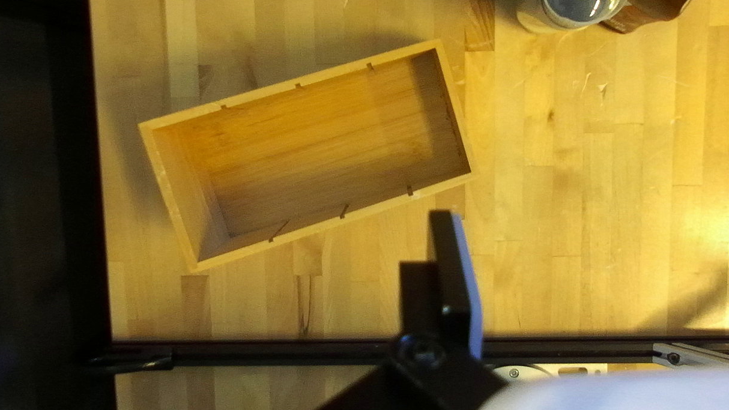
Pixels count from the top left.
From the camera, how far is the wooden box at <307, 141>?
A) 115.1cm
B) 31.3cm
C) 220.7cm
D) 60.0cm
D)
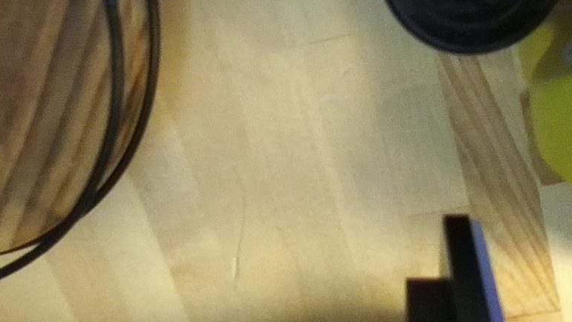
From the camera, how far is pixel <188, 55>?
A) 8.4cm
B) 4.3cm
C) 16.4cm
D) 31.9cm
D)
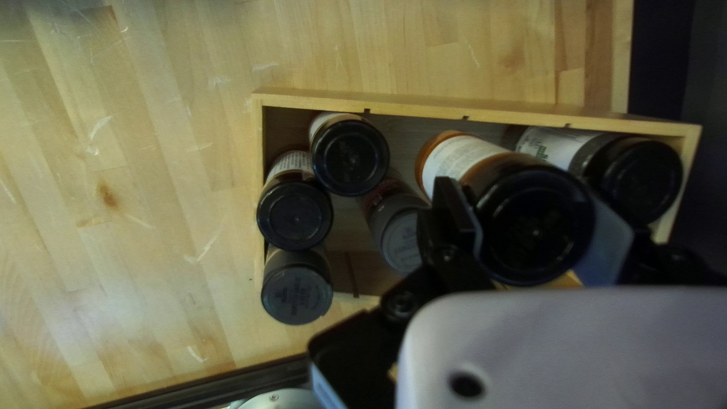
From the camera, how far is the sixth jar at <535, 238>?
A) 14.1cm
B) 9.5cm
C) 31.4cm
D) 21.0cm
A)
